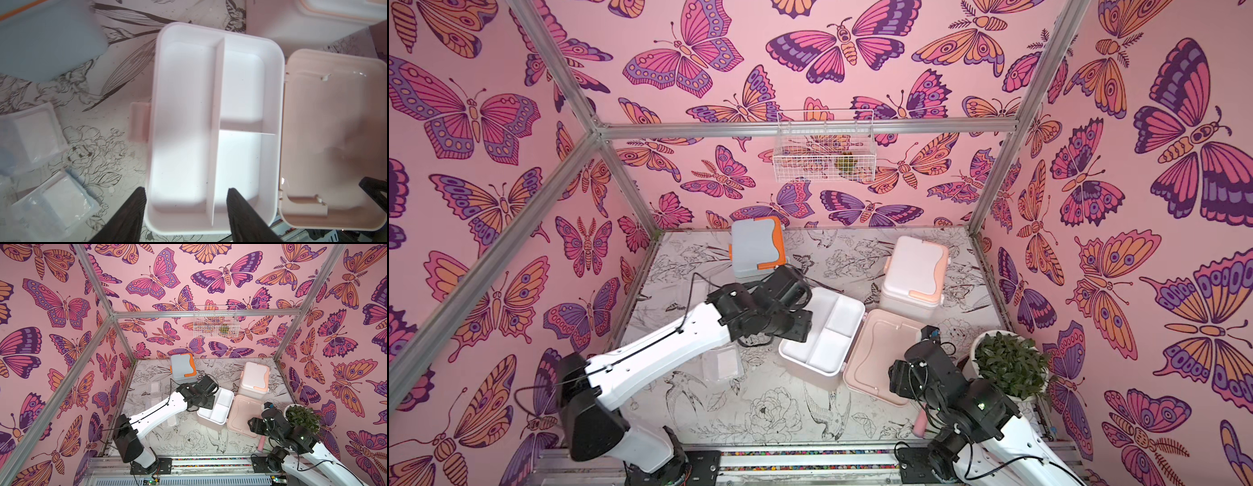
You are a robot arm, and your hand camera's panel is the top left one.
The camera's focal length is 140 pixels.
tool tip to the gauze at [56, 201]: 28.3 centimeters.
